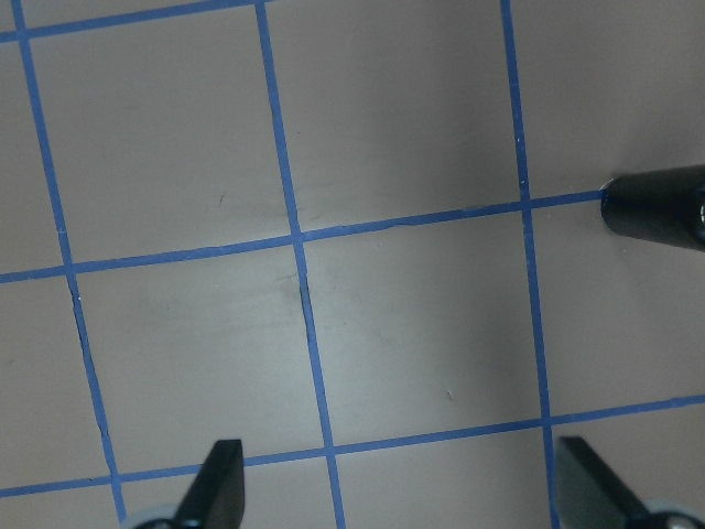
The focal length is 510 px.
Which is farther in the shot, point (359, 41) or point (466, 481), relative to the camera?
point (466, 481)

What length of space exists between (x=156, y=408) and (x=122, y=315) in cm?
10.8

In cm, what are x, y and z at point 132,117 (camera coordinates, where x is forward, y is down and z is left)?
(51.9, -14.9, 22.9)

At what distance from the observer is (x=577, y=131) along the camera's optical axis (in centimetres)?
52.2

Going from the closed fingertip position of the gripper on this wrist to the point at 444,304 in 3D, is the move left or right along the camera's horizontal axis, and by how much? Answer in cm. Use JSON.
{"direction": "right", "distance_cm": 8.1}

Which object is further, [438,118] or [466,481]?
[466,481]

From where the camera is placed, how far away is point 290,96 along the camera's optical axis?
1.694ft

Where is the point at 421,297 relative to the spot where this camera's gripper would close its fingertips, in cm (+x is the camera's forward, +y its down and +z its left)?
(38.3, -2.3, -5.6)

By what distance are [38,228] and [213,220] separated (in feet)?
0.604

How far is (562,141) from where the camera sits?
1.718 feet

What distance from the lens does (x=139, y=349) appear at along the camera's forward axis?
21.63 inches

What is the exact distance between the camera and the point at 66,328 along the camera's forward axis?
1.792 feet

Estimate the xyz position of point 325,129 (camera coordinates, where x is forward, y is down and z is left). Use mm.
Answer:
(521, -137, 32)

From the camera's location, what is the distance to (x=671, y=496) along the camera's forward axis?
1.879 ft

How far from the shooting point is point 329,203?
0.530 meters

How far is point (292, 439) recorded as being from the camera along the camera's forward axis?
1.846ft

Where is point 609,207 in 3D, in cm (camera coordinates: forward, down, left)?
(51.1, -5.6, -25.3)

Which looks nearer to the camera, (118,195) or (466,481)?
(118,195)

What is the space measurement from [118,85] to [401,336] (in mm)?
390

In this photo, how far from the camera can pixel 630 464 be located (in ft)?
1.863

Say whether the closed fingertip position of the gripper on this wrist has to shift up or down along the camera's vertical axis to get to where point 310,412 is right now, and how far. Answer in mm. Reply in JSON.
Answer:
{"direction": "down", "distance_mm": 105}

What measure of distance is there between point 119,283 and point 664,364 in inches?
23.37

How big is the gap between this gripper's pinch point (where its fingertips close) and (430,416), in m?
0.420

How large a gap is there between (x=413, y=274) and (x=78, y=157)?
0.368 m

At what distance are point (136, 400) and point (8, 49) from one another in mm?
385
